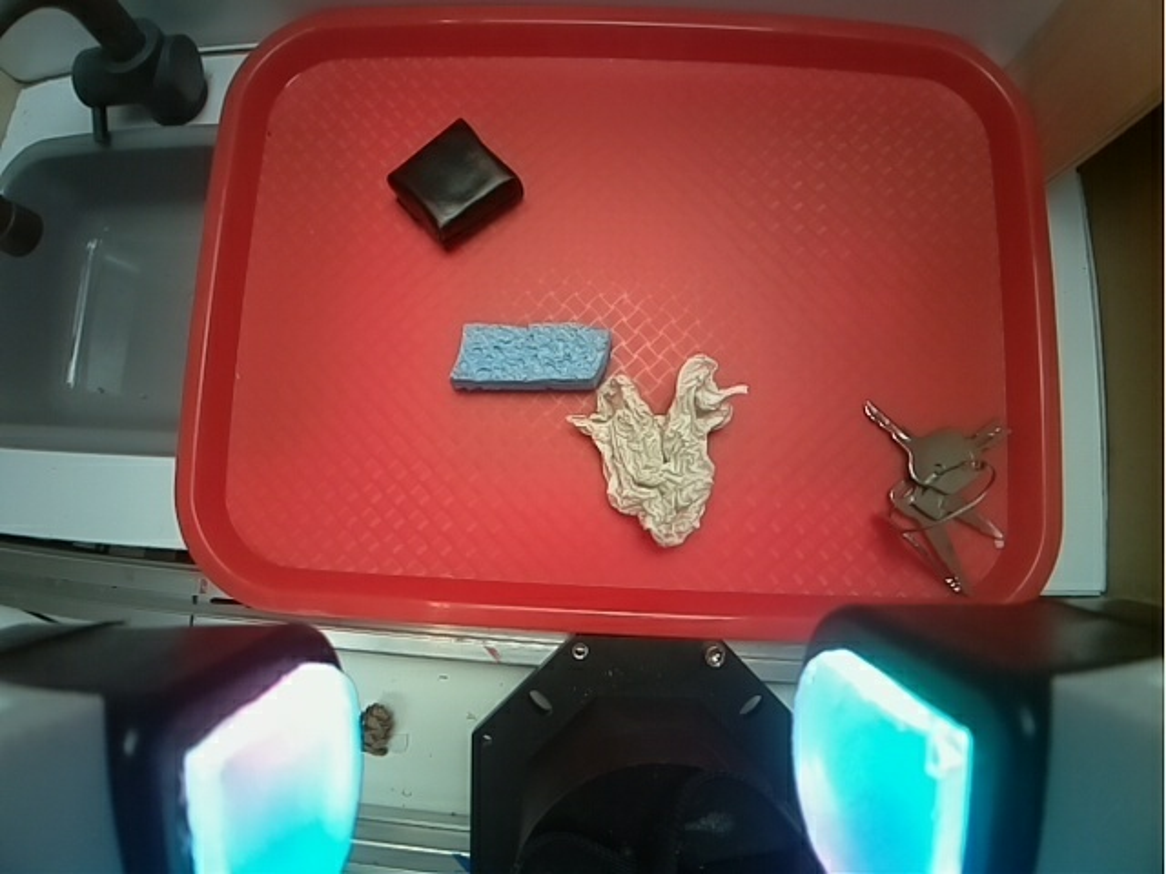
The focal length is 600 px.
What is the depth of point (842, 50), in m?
0.29
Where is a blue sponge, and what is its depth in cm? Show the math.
Location: (531, 354)
Opposite edges: (458, 356), (609, 358)
Apparent size = √((609 - 458)² + (358 - 356)²) = 151 px
Real size ≈ 6.9 cm
Depth = focal length × real size / apparent size = 600 × 6.9 / 151 = 27.4 cm
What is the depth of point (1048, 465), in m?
0.26
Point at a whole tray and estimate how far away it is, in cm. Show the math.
Location: (276, 565)
Opposite edges: (195, 306), (1053, 337)
Apparent size = √((1053 - 195)² + (337 - 306)²) = 859 px
Real size ≈ 41.1 cm
Depth = focal length × real size / apparent size = 600 × 41.1 / 859 = 28.7 cm
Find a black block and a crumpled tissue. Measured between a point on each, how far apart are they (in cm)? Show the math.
Black block: pixel (452, 179), depth ≈ 28.4 cm
Crumpled tissue: pixel (664, 457), depth ≈ 25.9 cm
Offset in the image plane ≈ 16.4 cm
Depth offset = 28.4 - 25.9 = 2.5 cm
Distance = √(offset in the image plane² + depth offset²) = √(16.4² + 2.5²) = 16.6 cm
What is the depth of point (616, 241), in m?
0.29
